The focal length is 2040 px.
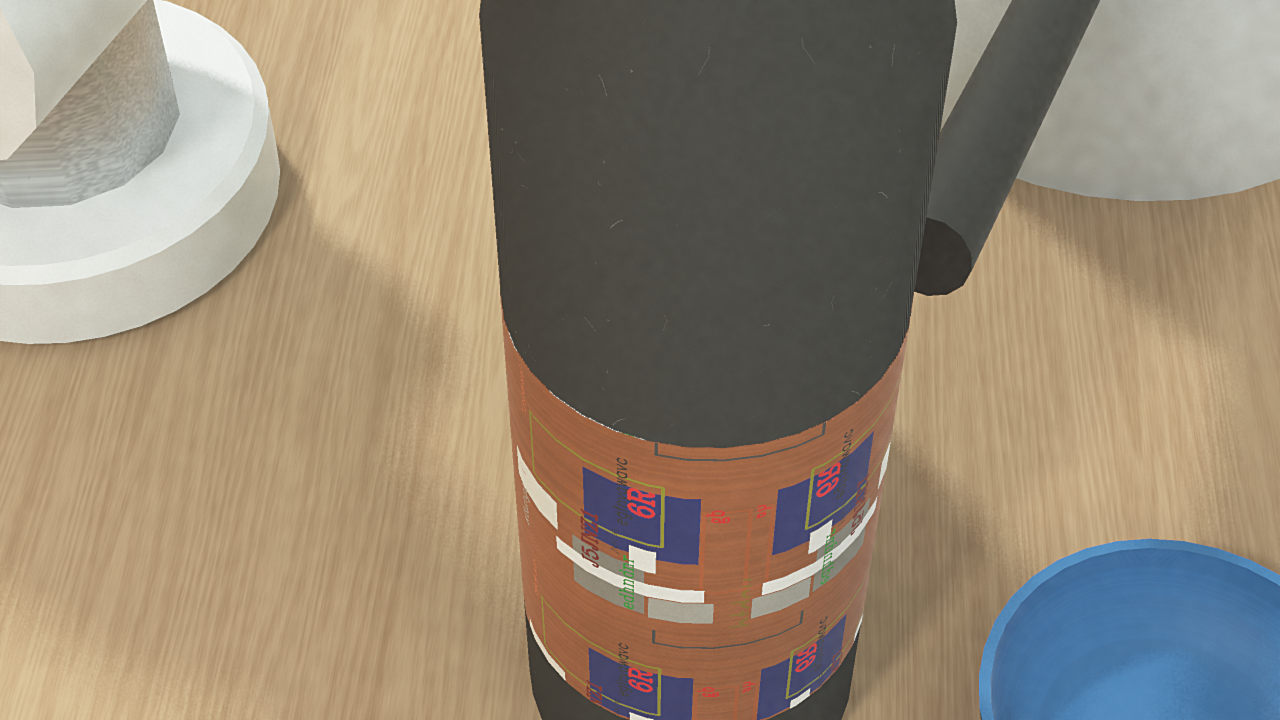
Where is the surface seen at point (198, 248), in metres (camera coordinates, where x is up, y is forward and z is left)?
(0.034, 0.620, 0.134)

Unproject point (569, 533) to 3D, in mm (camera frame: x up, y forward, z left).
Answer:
(-38, 451, 16)

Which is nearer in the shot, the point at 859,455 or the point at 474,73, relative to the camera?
the point at 859,455

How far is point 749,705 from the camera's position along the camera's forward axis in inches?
19.30

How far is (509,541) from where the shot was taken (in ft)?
1.903

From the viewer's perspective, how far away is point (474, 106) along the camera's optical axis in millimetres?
693

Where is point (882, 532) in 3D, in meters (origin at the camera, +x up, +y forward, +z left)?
(-0.049, 0.582, -0.069)

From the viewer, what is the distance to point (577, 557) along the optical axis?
45.6 cm

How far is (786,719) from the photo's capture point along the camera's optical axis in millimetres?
504

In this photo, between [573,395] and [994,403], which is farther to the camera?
[994,403]

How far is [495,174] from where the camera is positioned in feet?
1.288

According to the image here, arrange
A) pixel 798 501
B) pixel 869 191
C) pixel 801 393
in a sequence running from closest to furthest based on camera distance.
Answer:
1. pixel 869 191
2. pixel 801 393
3. pixel 798 501

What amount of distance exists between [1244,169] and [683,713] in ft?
0.956

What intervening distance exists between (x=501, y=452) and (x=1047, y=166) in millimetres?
205

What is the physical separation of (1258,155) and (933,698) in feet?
0.741

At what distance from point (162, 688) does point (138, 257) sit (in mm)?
134

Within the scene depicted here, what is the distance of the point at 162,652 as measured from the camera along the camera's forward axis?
0.557 metres

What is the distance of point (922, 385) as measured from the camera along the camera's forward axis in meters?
0.616

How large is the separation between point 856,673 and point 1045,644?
5.1cm

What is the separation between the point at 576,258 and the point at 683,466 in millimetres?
58

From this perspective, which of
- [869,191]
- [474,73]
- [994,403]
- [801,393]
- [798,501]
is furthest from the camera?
[474,73]

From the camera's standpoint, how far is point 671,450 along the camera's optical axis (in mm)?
409

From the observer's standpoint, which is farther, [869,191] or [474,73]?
[474,73]
